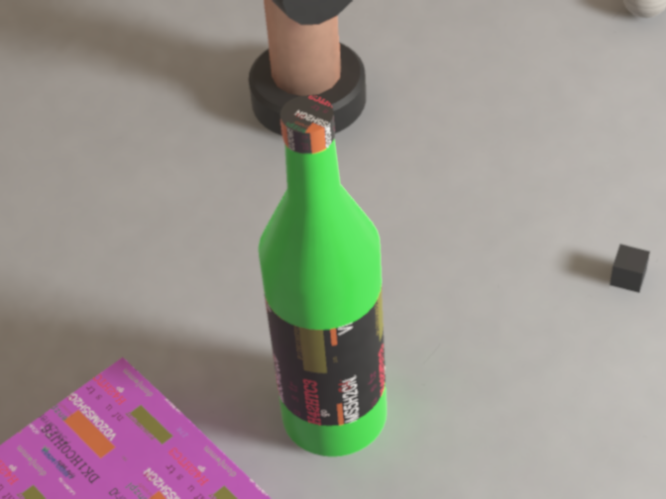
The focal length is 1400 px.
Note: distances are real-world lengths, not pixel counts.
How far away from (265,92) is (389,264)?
0.196 metres

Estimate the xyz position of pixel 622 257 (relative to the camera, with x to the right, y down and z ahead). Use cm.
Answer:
(22.1, 0.6, 106.1)

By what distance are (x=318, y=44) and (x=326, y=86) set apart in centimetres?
5.0

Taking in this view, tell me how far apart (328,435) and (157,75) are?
43.3 cm

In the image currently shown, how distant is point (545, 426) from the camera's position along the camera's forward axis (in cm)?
99.5

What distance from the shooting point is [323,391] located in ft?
3.039

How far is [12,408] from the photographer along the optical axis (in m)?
1.030

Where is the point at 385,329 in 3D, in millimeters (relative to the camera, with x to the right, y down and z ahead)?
(39, 60, 1059)

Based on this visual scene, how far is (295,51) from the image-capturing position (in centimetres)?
114.1

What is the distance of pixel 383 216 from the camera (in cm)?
113.3

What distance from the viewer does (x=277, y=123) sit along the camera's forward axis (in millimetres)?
1182

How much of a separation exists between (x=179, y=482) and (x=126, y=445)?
1.90 inches

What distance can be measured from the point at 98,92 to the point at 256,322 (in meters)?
0.301

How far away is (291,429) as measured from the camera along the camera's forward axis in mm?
986

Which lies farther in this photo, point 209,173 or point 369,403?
point 209,173

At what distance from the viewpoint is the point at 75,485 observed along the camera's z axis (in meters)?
0.915

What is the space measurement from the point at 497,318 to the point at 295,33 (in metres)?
0.282

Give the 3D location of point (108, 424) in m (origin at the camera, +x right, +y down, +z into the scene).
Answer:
(-0.151, 0.118, 0.945)

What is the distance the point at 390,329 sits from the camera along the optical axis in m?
1.058

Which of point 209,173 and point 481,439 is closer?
point 481,439
